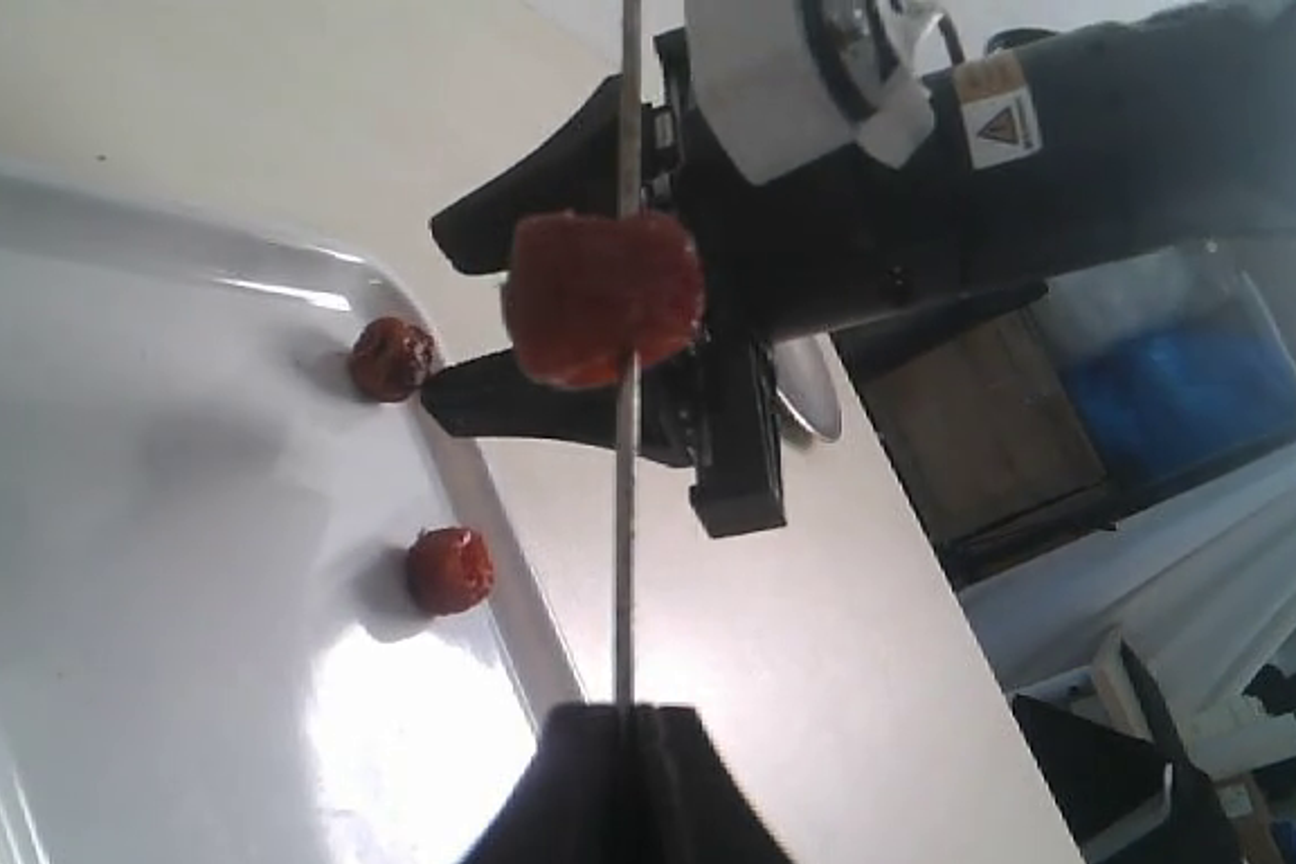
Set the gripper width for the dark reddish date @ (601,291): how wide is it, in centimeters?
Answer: 2.1 cm
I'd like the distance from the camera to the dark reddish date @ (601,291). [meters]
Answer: 0.116 m
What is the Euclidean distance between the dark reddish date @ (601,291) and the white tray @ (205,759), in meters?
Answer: 0.159 m
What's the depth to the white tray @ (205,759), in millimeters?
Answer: 228 mm
